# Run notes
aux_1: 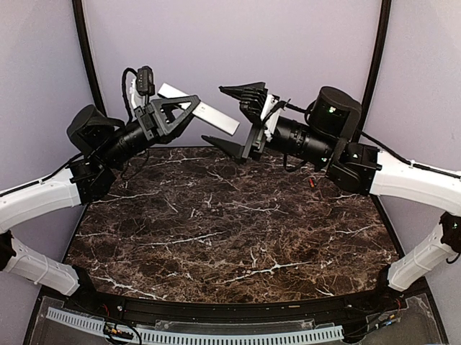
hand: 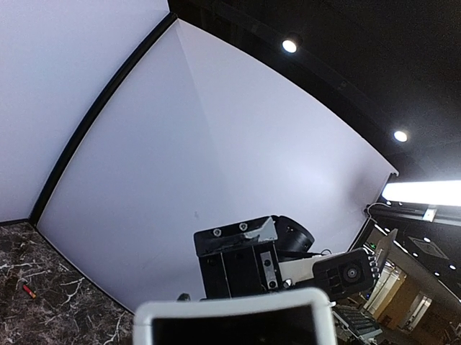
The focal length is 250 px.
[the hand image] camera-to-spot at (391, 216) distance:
0.62 m
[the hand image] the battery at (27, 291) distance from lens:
0.43 m
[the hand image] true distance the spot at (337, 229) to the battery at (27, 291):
0.94 m
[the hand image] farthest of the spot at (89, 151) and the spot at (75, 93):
the spot at (89, 151)
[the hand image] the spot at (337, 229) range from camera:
0.76 m
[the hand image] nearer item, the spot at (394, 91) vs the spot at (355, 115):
the spot at (394, 91)
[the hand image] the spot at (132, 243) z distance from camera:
0.76 m
